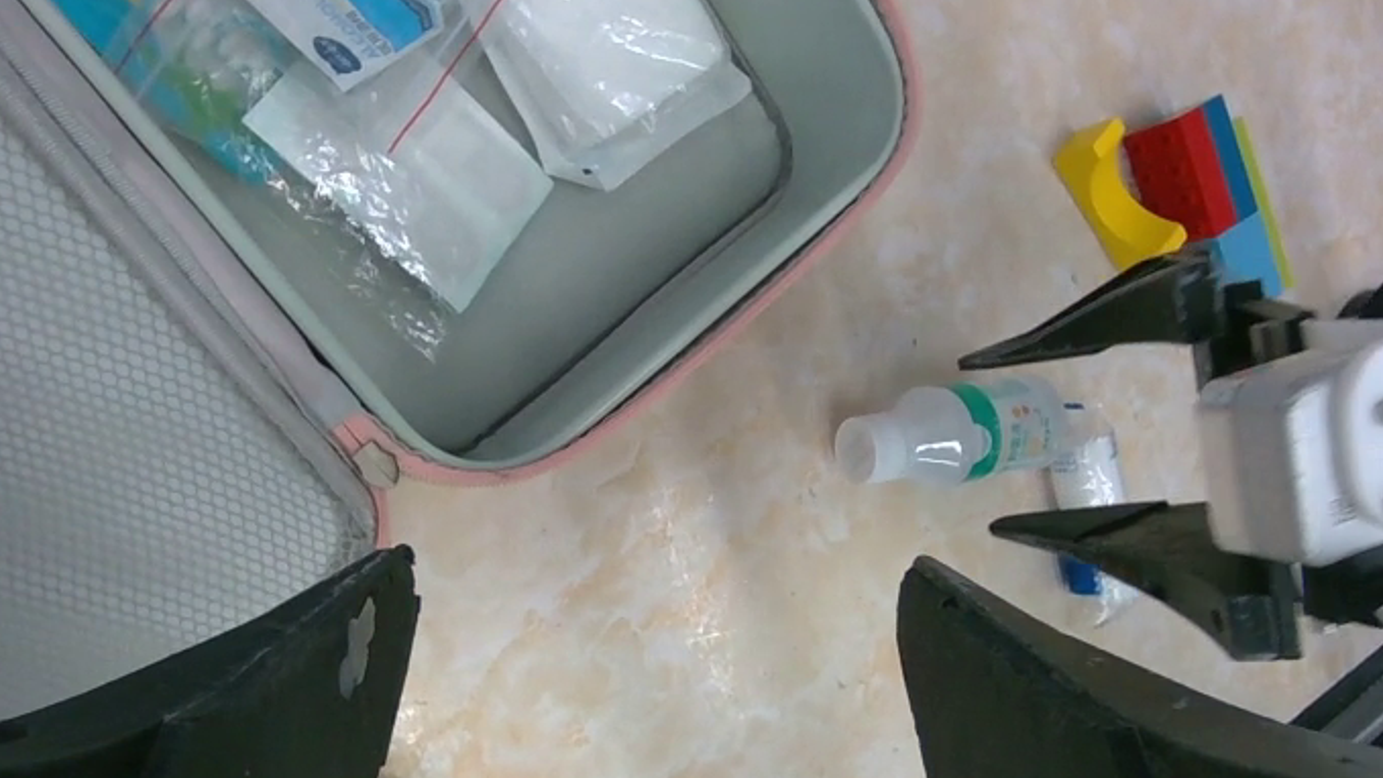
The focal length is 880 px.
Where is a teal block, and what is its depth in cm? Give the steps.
Pixel: (1235, 172)
Opposite edges: (1212, 99), (1249, 216)
Apparent span = √((1249 − 1212)² + (216 − 99)²) = 123 px
Actual span ≈ 6.3 cm
Depth = focal length × actual span ÷ apparent span = 880 × 6.3 ÷ 123 = 45.1 cm
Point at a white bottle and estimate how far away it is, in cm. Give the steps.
Pixel: (966, 430)
Opposite edges: (945, 387), (955, 484)
Apparent span = √((955 − 945)² + (484 − 387)²) = 98 px
Actual span ≈ 4.1 cm
Depth = focal length × actual span ÷ apparent span = 880 × 4.1 ÷ 98 = 36.8 cm
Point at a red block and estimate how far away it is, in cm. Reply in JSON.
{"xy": [1170, 149], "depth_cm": 44.5}
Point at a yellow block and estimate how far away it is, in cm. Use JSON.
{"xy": [1133, 233], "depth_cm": 44.9}
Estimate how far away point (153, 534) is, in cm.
22.9
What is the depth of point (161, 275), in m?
0.211
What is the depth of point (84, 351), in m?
0.214
